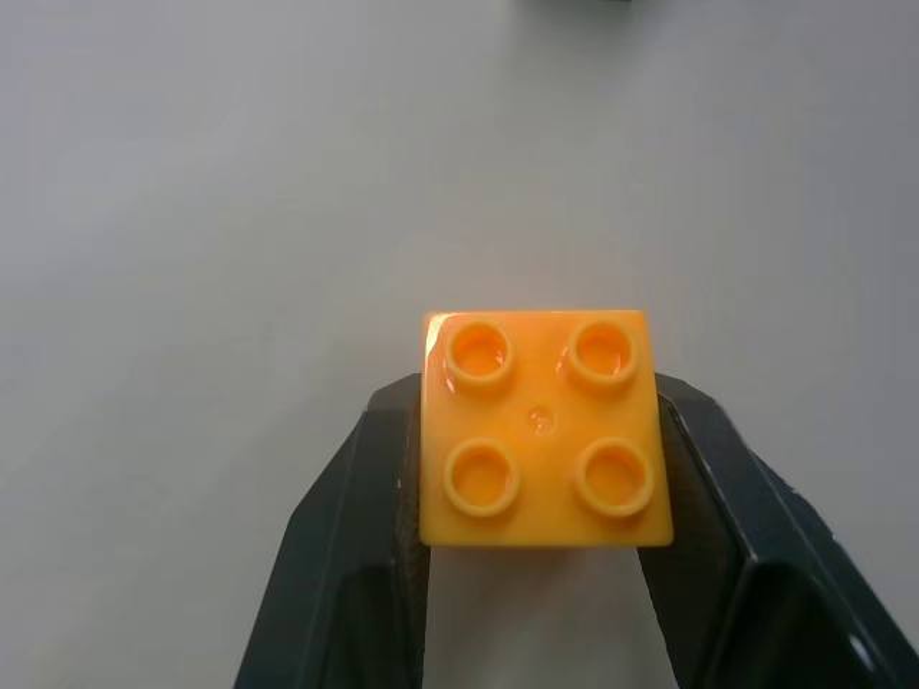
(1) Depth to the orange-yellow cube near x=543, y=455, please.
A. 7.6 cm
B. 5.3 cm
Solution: A
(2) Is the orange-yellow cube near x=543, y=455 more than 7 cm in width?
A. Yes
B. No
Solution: B
